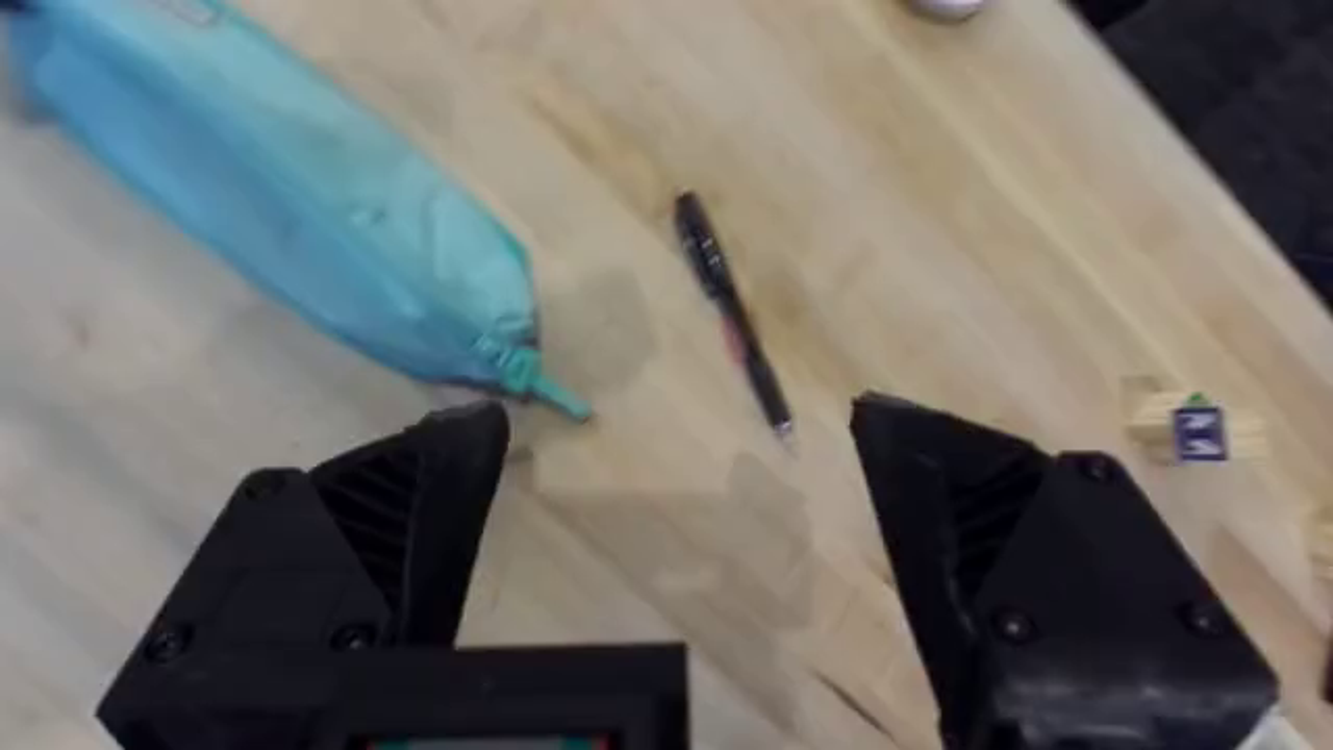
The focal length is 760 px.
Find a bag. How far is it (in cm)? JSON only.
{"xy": [273, 178], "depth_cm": 25.6}
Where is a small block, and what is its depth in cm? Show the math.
Pixel: (1188, 423)
Endpoints: (1200, 396), (1200, 461)
Size in the image = 461 - 396 = 65 px
Real size ~ 3.5 cm
Distance = focal length * real size / size in the image = 760 * 3.5 / 65 = 40.9 cm
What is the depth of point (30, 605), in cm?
29.6
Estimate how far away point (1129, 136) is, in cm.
48.8
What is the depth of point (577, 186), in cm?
37.8
